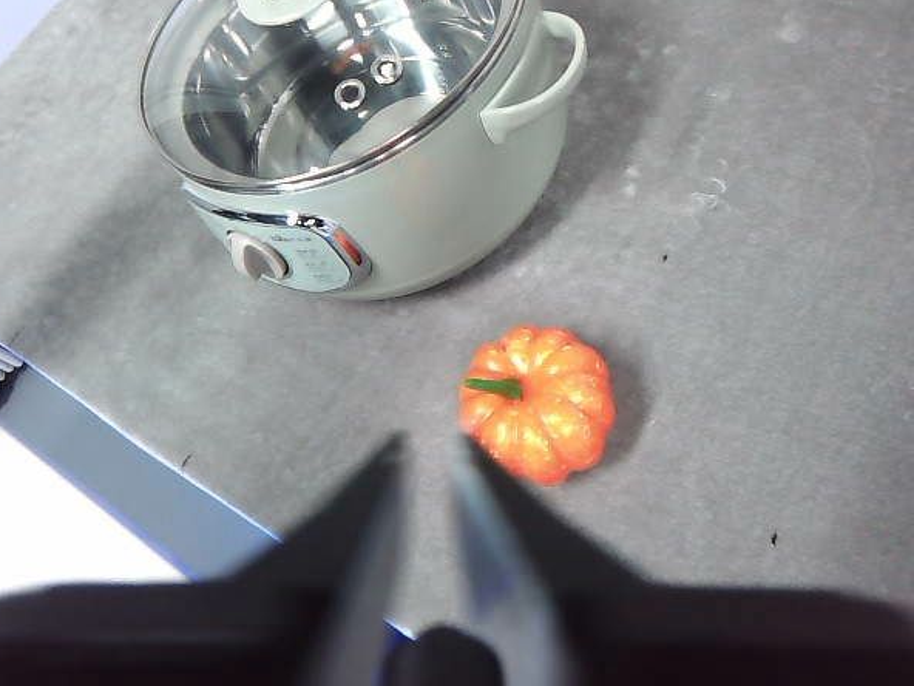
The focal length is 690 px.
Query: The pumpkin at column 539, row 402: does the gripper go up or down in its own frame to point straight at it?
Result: Down
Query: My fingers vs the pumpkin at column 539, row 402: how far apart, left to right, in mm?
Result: 53 millimeters to the right
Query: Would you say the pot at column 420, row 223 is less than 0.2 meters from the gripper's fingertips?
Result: No
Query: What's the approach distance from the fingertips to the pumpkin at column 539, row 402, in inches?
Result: About 7.3 inches
